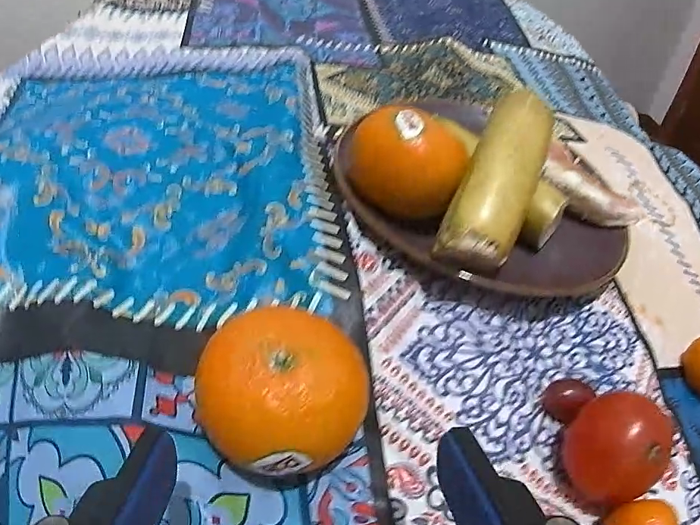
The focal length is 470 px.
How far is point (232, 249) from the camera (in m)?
0.231
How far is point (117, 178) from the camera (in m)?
0.232
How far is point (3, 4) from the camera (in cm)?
84.7
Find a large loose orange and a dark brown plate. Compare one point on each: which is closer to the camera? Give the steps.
Large loose orange: at (282, 392), depth ≈ 14.5 cm
Dark brown plate: at (573, 267), depth ≈ 22.9 cm
Comparison: 14.5 < 22.9
Closer to the camera: large loose orange
